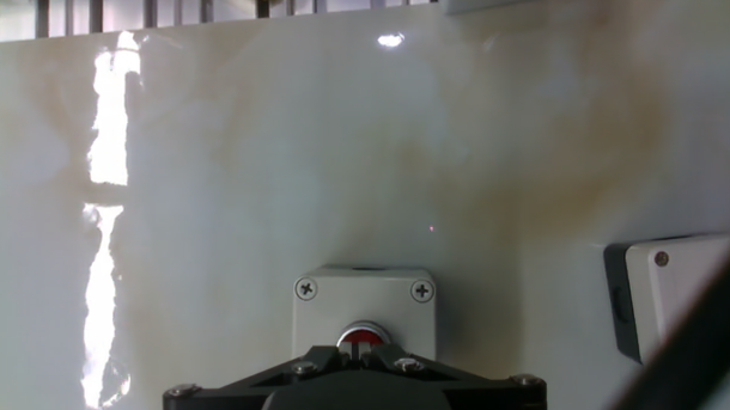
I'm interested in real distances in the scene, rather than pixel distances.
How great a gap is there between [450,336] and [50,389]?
0.28 meters

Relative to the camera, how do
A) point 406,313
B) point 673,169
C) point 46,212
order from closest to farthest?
point 406,313
point 673,169
point 46,212

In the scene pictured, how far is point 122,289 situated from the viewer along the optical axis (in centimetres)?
37.2

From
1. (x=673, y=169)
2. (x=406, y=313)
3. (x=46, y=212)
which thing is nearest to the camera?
(x=406, y=313)

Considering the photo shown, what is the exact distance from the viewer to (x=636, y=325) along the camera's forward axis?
30.8 centimetres

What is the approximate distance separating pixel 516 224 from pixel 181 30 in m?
0.27

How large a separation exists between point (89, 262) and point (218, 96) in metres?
0.14

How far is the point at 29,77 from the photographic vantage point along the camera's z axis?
384 mm

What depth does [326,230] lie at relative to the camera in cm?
36.5

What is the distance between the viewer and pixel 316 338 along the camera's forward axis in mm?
278

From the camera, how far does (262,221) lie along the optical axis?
368mm

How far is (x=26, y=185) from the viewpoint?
38.1 cm

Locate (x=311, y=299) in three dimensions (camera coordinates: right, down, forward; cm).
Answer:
(-2.8, 4.9, 28.0)

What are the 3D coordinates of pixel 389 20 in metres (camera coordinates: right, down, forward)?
(0.017, -0.126, 0.369)

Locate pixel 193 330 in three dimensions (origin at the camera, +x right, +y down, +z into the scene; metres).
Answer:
(-0.116, 0.085, 0.367)

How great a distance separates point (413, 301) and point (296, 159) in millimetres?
142

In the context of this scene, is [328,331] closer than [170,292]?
Yes

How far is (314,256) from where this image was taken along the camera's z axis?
1.196 feet

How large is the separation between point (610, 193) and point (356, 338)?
0.20 meters

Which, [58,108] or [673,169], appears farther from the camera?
[58,108]

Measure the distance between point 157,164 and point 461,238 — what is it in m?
0.21

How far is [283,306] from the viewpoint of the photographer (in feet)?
1.20
